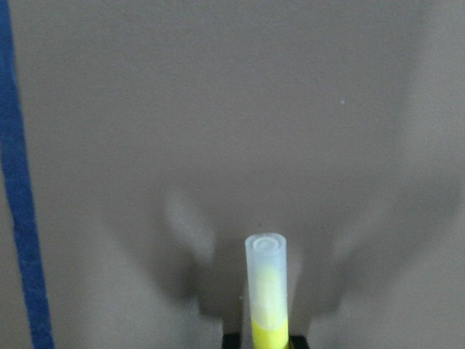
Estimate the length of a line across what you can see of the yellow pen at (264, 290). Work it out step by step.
True size: about 1.5 cm
Opposite edges: (249, 291), (286, 290)
Size in pixels = sqrt((286 - 249)^2 + (291 - 290)^2) = 37 px
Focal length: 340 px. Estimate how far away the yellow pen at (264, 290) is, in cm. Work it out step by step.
Depth = focal length * true size / size in pixels = 340 * 1.5 / 37 = 13.8 cm
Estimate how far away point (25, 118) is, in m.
0.12
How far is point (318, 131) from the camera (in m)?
0.12
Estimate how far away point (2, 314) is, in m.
0.15
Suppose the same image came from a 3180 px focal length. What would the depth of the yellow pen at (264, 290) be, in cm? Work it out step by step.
Depth = focal length * true size / size in pixels = 3180 * 1.5 / 37 = 128.9 cm
